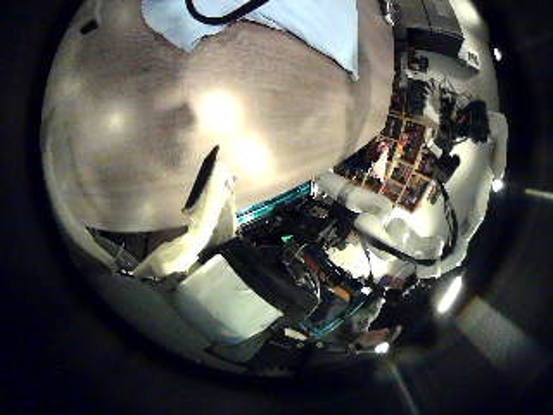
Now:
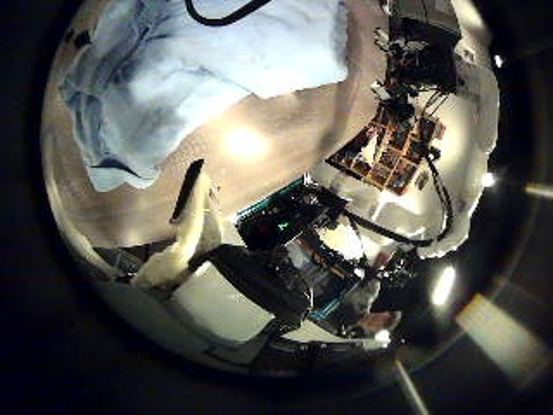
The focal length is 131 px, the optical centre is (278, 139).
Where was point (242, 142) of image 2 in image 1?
[253, 136]
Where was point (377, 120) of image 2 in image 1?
[387, 133]
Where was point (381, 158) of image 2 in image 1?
[393, 173]
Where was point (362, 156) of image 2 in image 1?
[373, 171]
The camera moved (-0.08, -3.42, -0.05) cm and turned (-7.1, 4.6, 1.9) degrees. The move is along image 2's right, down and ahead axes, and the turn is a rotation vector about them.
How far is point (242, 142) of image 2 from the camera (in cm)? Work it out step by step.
Same point in image 1: (253, 136)
Lens distortion: small
Without the rotation = (253, 136) rotated by (7.1, -4.6, -1.9) degrees = (241, 120)
Disparity in y = 120 - 142 = -22 px
Pixels from centre = 120 - 139 = -19 px
Depth = (focal length * move down - pixels from centre * move ahead) / disparity = (131 * (-3.42) - (-19) * (-0.05)) / (-22) = (-448.02 - 0.95) / (-22) = -448.97 / (-22) = 20.4 cm
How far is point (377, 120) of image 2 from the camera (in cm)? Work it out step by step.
Same point in image 1: (387, 133)
Lens distortion: too large to triangulate
Depth by eye: about 190.0 cm
